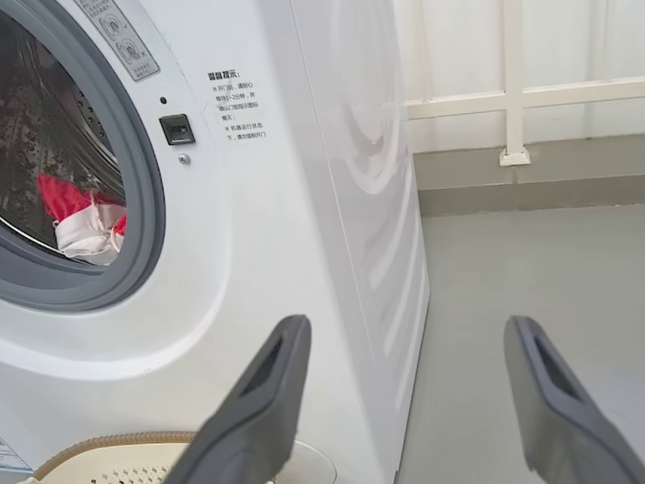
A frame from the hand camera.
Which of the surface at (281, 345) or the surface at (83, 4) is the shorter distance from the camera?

surface at (281, 345)

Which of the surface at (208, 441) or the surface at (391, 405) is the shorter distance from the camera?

surface at (208, 441)

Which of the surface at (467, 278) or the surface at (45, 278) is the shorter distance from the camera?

surface at (45, 278)

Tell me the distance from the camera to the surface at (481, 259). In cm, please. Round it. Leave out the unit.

102

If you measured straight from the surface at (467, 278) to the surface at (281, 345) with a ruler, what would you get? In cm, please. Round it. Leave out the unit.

92

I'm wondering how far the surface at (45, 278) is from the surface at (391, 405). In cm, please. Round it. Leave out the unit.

41

